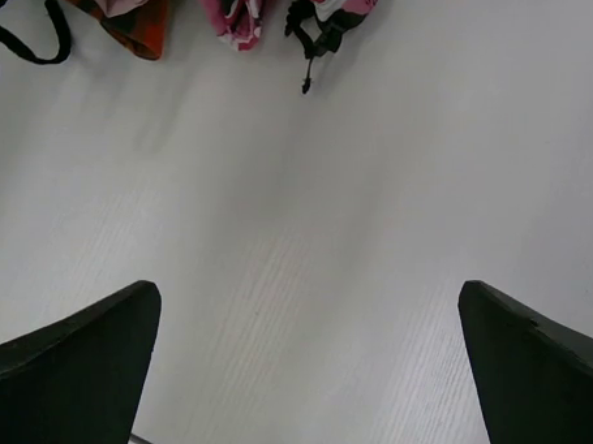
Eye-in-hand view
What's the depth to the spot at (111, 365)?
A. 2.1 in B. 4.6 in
B

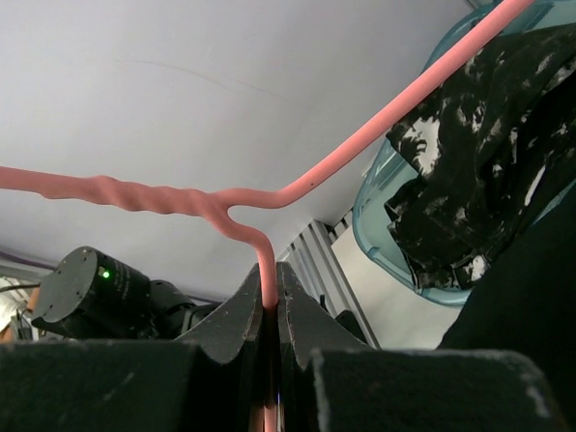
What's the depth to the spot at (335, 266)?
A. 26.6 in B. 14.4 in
A

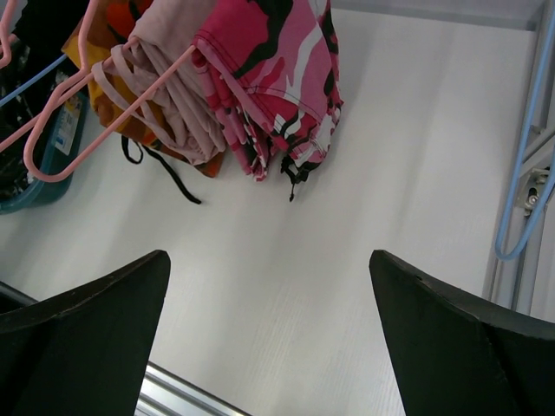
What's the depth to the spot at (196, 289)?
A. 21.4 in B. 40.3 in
A

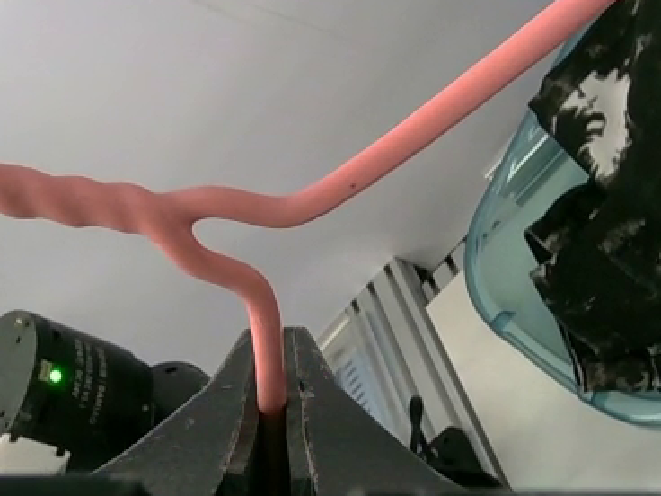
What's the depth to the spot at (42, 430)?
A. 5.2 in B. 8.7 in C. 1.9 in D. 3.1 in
B

